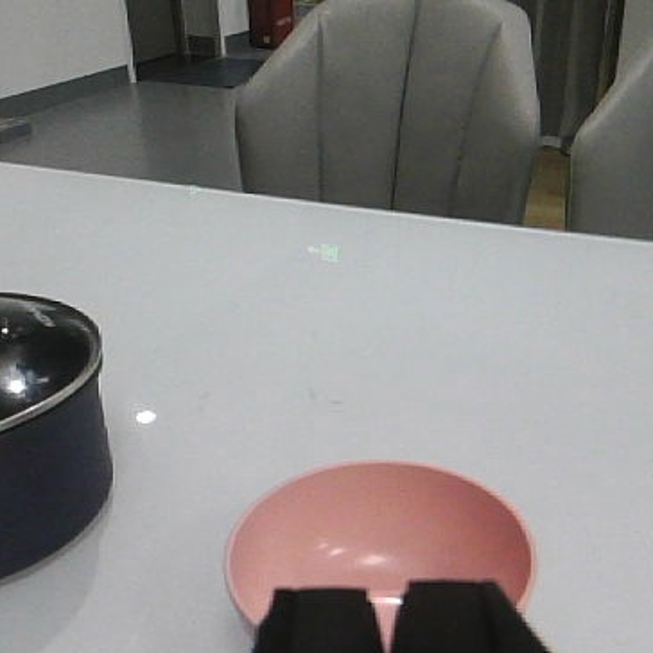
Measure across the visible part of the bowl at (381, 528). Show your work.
Actual size ≈ 13.2 cm
Edges: (238, 525), (532, 583)
Size in the image = √((532 − 238)² + (583 − 525)²) = 300 px
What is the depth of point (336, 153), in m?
1.44
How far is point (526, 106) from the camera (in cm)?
124.6
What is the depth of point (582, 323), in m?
0.71
